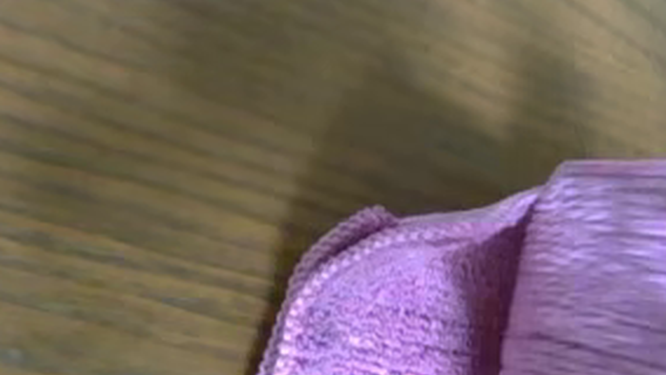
What is the depth value of the spot at column 531, row 144 in mm? No need to be exact.
Answer: 223
The spot at column 268, row 242 from the spot at column 324, row 176, distance in mm? No need to be exact.
Answer: 22
Say how far the spot at column 519, row 116 is from the spot at column 470, row 101. I need it in mm. No need to be exact.
Answer: 18
What's nearer the camera in this picture, the spot at column 120, row 106 or the spot at column 470, row 101?
Answer: spot at column 120, row 106
Pick the nearer of the spot at column 519, row 116 and the spot at column 324, row 176.
Answer: spot at column 324, row 176
How far back from the lens is the spot at column 343, row 83 in mm? No need to be exact.
Answer: 196
How far off is the spot at column 268, row 242 from whoever took this picture in mm? No need to be exact.
Answer: 184
